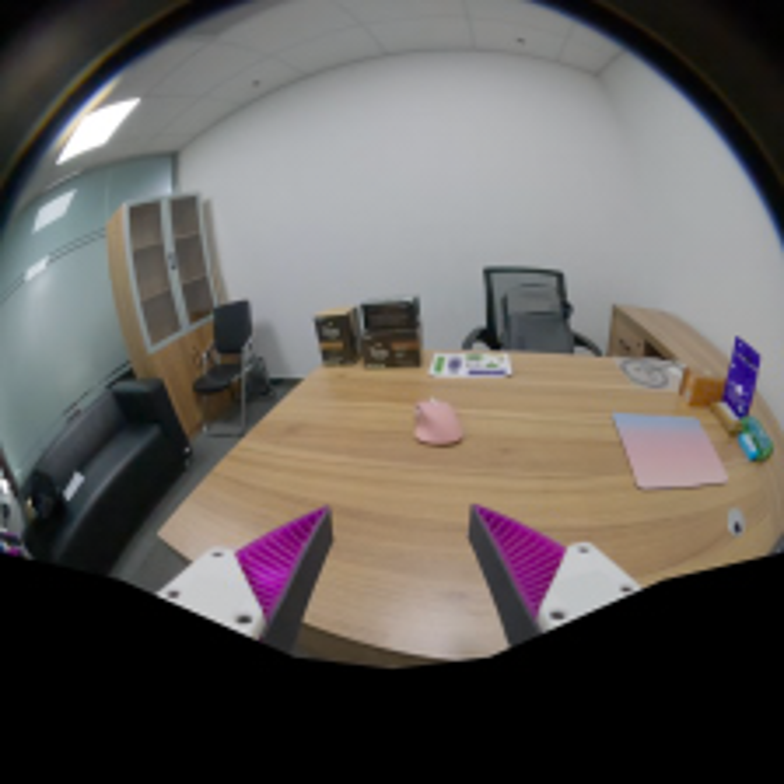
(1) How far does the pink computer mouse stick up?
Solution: 4.2 cm
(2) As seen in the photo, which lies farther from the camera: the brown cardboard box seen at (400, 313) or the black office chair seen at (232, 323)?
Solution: The black office chair
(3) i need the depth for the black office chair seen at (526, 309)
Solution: 125.1 cm
